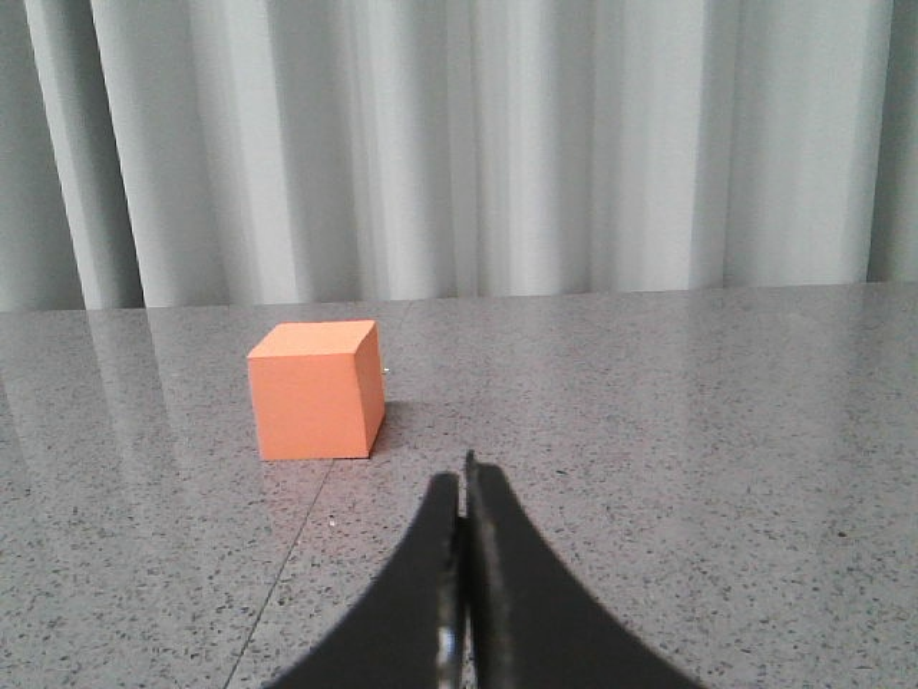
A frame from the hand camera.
(1) Along the tool's pointing axis, how far past the tip is the orange cube? (in centimetres) Just the number.
Solution: 24.7
(2) How far sideways must you move the gripper to be aligned with the orange cube? (in centimetres)
Solution: left: 7.8
